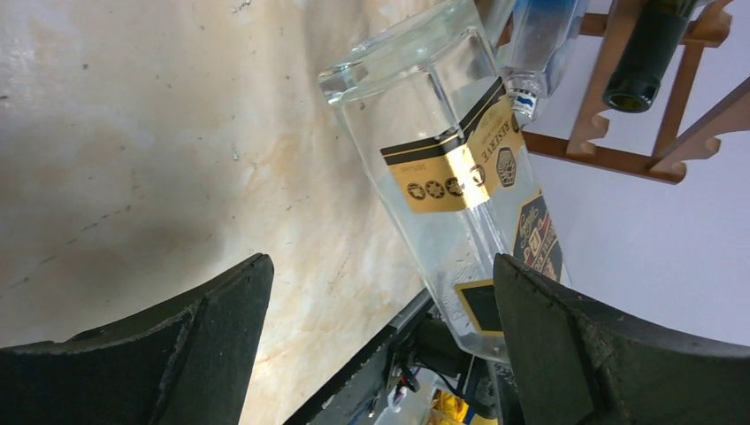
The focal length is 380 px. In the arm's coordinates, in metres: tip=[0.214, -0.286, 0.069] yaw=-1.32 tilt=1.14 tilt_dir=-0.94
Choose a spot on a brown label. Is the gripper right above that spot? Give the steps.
Brown label: at (451, 167)
Where the gripper would land: (263, 225)
Offset right in the picture ≈ 0.032 m
Offset up in the picture ≈ 0.031 m
Picture right, in the arm's axes = (cos(yaw), sin(yaw)) = (cos(-1.32), sin(-1.32)) = (0.248, -0.969)
Picture up, in the arm's axes = (-sin(yaw), cos(yaw)) = (0.969, 0.248)
Move = offset right × picture right + offset up × picture up = 0.032 × (0.248, -0.969) + 0.031 × (0.969, 0.248) = (0.038, -0.023) m
New position = tip + move = (0.214, -0.286) + (0.038, -0.023) = (0.252, -0.309) m
Length of the move = √(0.038² + (-0.023)²) = 0.044 m
Lined up (within 0.02 m)? 0.044 ≥ 0.02, so no
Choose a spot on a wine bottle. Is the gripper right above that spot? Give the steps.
Wine bottle: at (631, 90)
Where the gripper would land: (263, 225)
Offset right in the picture ≈ 0.178 m
Offset up in the picture ≈ 0.040 m
Picture right, in the arm's axes = (cos(yaw), sin(yaw)) = (cos(-1.32), sin(-1.32)) = (0.248, -0.969)
Picture up, in the arm's axes = (-sin(yaw), cos(yaw)) = (0.969, 0.248)
Move = offset right × picture right + offset up × picture up = 0.178 × (0.248, -0.969) + 0.040 × (0.969, 0.248) = (0.083, -0.163) m
New position = tip + move = (0.214, -0.286) + (0.083, -0.163) = (0.297, -0.449) m
Length of the move = √(0.083² + (-0.163)²) = 0.183 m
Lined up (within 0.02 m)? 0.183 ≥ 0.02, so no
